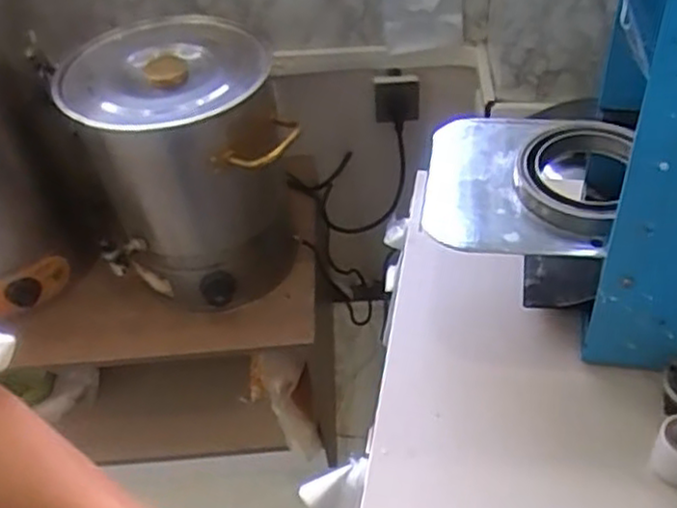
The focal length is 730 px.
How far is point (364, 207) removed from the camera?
5.118ft

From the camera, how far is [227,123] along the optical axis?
1060 mm

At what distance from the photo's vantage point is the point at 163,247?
119.9 cm

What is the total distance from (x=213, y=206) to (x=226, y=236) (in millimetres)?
66

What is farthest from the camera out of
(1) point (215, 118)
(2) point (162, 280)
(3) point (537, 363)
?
(2) point (162, 280)

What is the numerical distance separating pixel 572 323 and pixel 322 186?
3.182ft

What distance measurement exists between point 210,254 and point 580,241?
2.485 ft

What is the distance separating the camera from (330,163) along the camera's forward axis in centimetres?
155.1

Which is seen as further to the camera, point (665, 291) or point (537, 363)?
point (537, 363)

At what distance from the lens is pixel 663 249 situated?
50.0 cm

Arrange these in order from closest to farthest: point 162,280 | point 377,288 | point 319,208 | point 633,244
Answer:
1. point 633,244
2. point 162,280
3. point 319,208
4. point 377,288

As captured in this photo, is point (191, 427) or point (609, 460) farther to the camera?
point (191, 427)

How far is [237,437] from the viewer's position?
1513mm

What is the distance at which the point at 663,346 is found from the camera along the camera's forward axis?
0.569m

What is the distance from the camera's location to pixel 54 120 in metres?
1.238

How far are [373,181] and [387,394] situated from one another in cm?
96.0

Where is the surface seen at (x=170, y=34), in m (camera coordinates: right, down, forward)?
(-0.261, -0.344, 1.166)

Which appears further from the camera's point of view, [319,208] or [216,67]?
[319,208]

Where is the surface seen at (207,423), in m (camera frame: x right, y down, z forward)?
(-0.270, 0.353, 1.540)

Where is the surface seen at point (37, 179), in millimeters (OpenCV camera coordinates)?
(-496, -123, 1250)

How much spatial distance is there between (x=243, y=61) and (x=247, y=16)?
0.243m

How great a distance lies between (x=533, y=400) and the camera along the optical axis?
1.950 feet

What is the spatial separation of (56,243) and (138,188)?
22.6 cm
